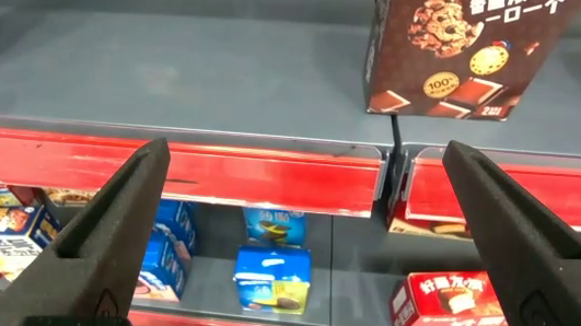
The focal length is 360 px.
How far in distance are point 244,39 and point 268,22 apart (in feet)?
0.109

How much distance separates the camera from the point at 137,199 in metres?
0.095

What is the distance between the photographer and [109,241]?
80 millimetres

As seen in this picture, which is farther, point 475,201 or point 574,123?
point 574,123

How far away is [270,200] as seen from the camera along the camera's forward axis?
0.775 feet

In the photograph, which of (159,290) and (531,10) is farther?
(159,290)

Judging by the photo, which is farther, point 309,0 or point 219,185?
point 309,0

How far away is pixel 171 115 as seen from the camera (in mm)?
232

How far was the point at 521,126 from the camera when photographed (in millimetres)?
225

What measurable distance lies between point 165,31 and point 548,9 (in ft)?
0.857

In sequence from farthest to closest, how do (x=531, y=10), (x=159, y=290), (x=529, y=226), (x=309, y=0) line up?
(x=159, y=290)
(x=309, y=0)
(x=531, y=10)
(x=529, y=226)

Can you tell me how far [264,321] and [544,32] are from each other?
1.603 feet

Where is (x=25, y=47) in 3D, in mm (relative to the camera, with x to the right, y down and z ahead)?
(-213, -93, 280)

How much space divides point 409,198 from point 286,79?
117mm

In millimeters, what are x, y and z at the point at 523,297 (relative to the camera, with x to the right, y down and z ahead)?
(54, 31, 84)

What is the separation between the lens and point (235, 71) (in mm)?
261

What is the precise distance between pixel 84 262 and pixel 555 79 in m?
0.304

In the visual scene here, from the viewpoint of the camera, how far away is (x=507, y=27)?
0.596 ft

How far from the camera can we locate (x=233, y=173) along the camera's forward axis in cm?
22.7

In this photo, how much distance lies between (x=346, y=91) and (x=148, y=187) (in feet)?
0.573

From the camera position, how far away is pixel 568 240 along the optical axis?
8.1 centimetres

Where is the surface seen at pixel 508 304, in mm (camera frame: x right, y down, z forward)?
(54, 35, 89)

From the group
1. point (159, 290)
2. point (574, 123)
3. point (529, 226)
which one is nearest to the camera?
point (529, 226)
